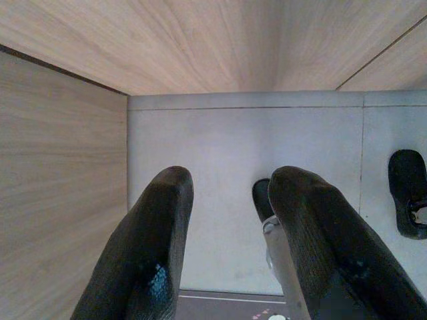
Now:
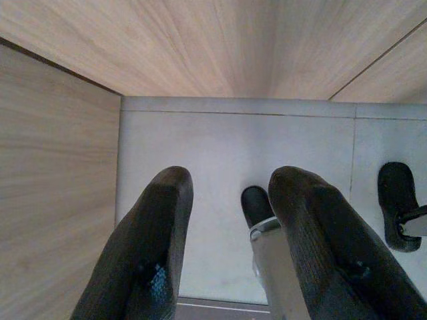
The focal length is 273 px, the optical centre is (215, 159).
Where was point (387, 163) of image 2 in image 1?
[397, 150]
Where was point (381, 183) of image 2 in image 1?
[391, 171]
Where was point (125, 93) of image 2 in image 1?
[131, 93]
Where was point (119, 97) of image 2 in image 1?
[125, 97]
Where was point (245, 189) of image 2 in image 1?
[255, 183]
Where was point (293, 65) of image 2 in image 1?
[299, 59]
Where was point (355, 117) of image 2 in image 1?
[363, 106]
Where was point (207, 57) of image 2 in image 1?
[213, 55]
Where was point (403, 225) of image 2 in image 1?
[416, 213]
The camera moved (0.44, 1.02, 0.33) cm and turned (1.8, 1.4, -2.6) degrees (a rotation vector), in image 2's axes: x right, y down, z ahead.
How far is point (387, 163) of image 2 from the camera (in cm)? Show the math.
In image 1: (397, 150)
Lens distortion: small
Corrected for the turn = (397, 150) rotated by (-1.8, -1.4, 2.6) degrees = (388, 167)
Disparity in y = 167 - 163 = 4 px, too small to triangulate
Estimated depth: about 64.2 cm
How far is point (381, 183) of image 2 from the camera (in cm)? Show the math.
In image 1: (391, 171)
Lens distortion: small
Corrected for the turn = (391, 171) rotated by (-1.8, -1.4, 2.6) degrees = (381, 187)
Disparity in y = 187 - 183 = 4 px, too small to triangulate
Estimated depth: about 63.7 cm
